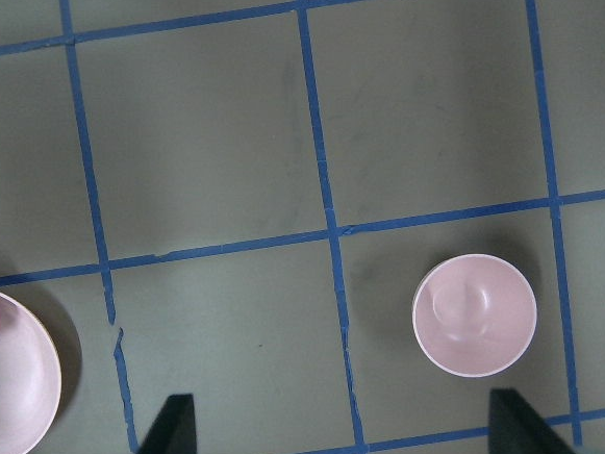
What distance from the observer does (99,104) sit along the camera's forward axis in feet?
1.634

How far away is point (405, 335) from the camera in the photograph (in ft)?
1.700

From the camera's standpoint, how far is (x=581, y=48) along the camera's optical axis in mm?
497

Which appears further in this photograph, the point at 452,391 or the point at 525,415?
the point at 452,391

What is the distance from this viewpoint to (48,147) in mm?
501

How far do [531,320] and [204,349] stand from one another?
33.4 cm

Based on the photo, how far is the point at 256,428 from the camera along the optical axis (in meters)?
0.522

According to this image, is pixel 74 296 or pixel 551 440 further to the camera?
pixel 74 296

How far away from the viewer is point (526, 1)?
49.4 cm

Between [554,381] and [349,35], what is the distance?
42.8cm

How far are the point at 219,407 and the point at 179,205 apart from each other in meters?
0.221

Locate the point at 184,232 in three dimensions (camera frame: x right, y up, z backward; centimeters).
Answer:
(-12.3, -0.6, -50.7)

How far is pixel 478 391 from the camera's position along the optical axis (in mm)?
523

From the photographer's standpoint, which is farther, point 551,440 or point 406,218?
point 406,218

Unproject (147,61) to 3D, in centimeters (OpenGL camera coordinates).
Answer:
(-15.9, 16.9, -49.5)

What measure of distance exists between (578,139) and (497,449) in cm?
45.8

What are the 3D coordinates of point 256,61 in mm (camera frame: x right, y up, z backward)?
(-47, 169, -496)

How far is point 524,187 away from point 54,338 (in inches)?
20.54

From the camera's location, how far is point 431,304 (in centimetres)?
51.4

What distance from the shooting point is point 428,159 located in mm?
504

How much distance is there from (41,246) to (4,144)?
11.2 cm
